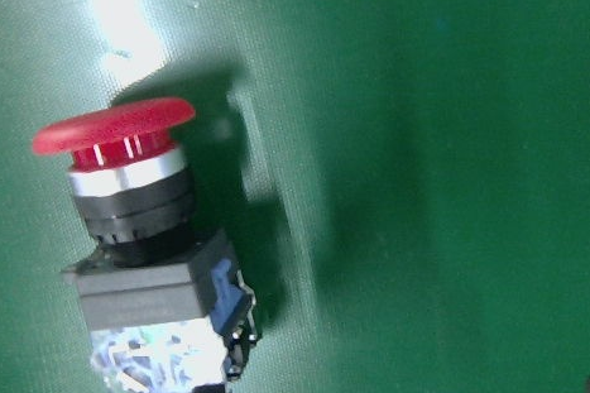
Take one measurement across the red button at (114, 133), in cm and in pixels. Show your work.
True span ≈ 1.4 cm
Edge pixels: (108, 109), (122, 164)
Span in pixels = √((122 − 108)² + (164 − 109)²) = 57 px
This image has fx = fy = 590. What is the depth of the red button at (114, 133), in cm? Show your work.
Depth = focal length × true span / span in pixels = 590 × 1.4 / 57 = 14.5 cm
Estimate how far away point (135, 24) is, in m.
0.159
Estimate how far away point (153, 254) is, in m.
0.147
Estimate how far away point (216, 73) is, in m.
0.159
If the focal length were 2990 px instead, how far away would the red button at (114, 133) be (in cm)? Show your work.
Depth = focal length × true span / span in pixels = 2990 × 1.4 / 57 = 73.4 cm
